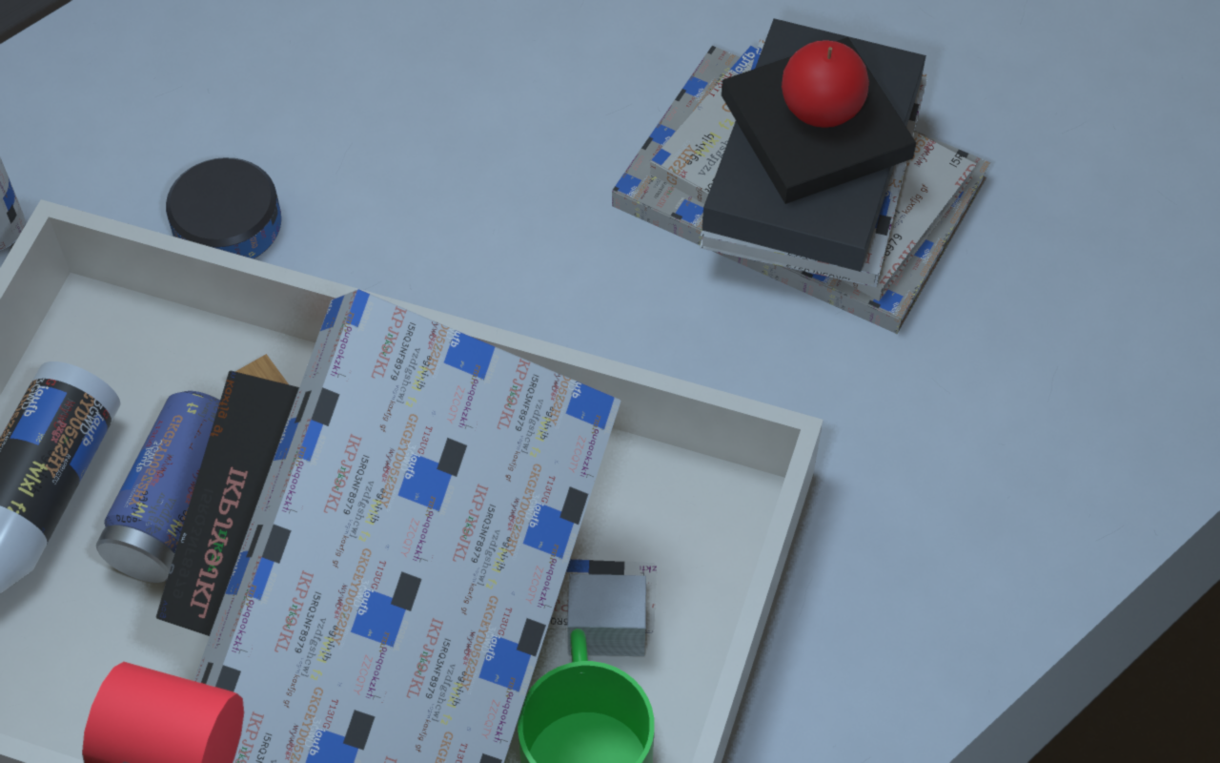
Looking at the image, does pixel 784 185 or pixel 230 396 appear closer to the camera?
pixel 230 396

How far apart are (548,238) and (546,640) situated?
13.43 inches

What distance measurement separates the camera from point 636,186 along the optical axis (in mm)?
1593

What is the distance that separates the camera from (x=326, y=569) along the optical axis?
1.214 meters

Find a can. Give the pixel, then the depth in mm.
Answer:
[225,207], 1563 mm

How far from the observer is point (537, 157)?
5.358ft

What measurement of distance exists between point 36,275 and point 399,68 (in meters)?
0.350

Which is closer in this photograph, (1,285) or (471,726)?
(471,726)

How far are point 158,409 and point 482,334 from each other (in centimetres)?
25.3

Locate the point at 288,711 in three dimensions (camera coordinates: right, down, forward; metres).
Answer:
(-0.188, 0.193, 1.198)

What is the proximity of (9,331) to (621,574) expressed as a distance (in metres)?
0.484

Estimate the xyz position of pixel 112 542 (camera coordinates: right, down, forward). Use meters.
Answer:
(-0.337, 0.109, 1.388)

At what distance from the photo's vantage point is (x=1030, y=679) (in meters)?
1.399

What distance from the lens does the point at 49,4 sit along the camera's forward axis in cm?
176.6

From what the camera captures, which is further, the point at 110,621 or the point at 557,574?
the point at 110,621

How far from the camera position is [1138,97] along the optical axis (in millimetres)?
1666

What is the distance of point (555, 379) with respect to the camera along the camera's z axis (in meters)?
1.285

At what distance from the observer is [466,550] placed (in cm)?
125.2

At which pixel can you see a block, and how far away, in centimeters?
(608, 612), 136.9 centimeters
